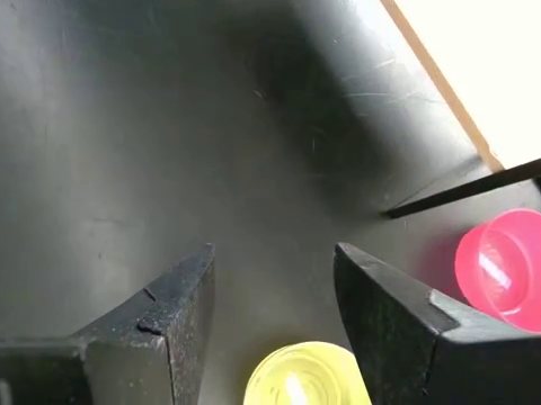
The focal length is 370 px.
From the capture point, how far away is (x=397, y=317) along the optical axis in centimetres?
7.2

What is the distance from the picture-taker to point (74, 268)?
1.018ft

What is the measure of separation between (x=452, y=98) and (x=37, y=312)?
14.42 inches

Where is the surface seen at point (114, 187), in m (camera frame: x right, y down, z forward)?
(-0.145, -0.014, 0.333)

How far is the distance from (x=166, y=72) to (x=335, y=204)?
0.721 ft

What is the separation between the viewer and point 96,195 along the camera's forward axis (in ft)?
1.074

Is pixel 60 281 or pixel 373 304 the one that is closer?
pixel 373 304

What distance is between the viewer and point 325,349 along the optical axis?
0.324 metres

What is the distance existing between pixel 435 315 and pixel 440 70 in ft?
0.803

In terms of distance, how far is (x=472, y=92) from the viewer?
0.264m

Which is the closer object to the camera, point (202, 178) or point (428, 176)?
point (202, 178)

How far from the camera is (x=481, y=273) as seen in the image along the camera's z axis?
37.0 centimetres

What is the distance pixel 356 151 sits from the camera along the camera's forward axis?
0.403 meters

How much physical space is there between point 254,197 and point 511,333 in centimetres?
31.0

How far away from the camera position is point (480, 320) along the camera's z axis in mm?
65

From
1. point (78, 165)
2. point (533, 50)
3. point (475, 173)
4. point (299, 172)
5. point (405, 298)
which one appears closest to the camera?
point (405, 298)

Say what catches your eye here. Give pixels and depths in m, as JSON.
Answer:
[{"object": "yellow bowl", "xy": [303, 377], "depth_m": 0.333}]

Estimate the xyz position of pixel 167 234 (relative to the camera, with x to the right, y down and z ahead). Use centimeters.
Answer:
(-9.6, 3.0, 33.6)
